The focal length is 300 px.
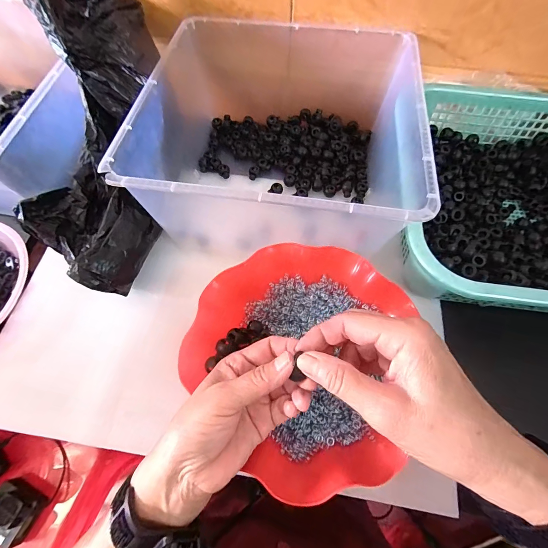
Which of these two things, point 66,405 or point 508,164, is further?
point 508,164

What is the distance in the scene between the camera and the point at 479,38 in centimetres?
36.8

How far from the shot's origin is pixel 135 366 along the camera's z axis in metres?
0.344

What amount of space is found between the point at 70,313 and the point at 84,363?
2.73 inches

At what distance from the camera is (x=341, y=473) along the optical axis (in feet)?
0.796

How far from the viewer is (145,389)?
334mm

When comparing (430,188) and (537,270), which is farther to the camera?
(537,270)

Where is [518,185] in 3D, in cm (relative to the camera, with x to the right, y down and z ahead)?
(34.6, -12.5, 42.5)

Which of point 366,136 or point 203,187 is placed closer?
point 203,187

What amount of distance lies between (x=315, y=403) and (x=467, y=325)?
23.4cm

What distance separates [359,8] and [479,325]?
0.416 meters

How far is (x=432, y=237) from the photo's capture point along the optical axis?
1.064 ft

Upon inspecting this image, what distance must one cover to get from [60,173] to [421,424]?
0.489 m

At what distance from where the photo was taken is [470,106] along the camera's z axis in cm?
40.0

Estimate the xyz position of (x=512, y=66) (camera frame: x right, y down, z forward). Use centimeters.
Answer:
(30.5, -26.6, 38.5)

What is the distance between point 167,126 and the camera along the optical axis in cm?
37.2

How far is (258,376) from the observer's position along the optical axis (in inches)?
8.33

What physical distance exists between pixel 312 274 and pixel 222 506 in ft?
0.999

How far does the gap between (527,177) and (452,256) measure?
231mm

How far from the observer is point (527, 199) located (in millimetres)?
416

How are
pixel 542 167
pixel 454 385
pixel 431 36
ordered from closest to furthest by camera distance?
1. pixel 454 385
2. pixel 431 36
3. pixel 542 167

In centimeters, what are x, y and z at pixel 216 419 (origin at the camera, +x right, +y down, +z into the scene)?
(-3.9, 9.9, 20.3)

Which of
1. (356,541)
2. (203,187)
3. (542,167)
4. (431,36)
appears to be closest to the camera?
(203,187)
